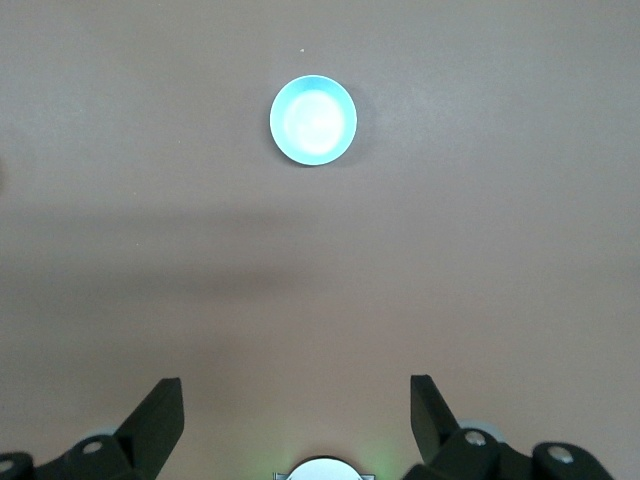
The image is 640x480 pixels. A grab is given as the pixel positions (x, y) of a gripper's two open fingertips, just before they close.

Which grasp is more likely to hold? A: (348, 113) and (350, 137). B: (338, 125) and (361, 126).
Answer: B

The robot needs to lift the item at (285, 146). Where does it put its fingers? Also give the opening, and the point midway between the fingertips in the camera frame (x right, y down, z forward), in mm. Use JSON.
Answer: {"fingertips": [[329, 139], [355, 148]], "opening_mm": 40, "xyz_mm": [29, -144, 573]}

